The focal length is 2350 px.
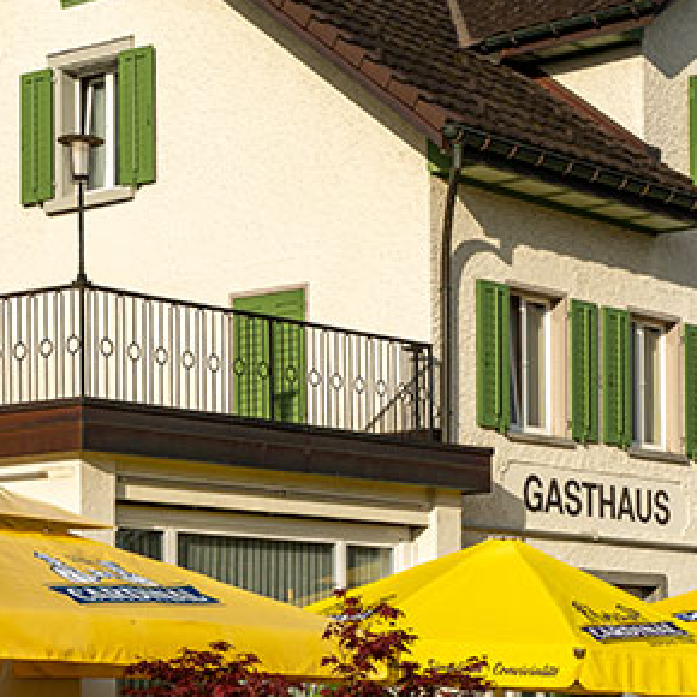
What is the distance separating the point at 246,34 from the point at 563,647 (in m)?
9.73

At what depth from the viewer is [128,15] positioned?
2349 cm

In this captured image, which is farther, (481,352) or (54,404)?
(481,352)

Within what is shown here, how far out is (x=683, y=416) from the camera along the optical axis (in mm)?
24391

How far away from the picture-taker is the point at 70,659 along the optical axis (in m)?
12.7

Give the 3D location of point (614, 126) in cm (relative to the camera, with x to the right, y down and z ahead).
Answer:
(277, -232, 2451)

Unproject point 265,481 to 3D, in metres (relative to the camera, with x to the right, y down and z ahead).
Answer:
(-0.65, 1.05, 18.53)

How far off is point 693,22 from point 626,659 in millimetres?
12444

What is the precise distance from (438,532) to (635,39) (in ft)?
22.3

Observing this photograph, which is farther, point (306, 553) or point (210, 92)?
point (210, 92)

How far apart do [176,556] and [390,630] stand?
4.92m

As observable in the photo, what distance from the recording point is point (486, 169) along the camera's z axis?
2126 centimetres

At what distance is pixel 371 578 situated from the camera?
19625 mm

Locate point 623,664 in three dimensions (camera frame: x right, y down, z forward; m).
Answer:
(1.72, 1.98, 14.56)

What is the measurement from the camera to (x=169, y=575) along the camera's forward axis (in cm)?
1434

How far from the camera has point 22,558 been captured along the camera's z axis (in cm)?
1357

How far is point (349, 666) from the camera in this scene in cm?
1260

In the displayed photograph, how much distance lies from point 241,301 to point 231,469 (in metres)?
4.39

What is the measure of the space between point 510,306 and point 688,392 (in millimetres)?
3089

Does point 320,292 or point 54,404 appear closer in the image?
point 54,404

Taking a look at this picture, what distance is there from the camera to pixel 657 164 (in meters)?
23.9
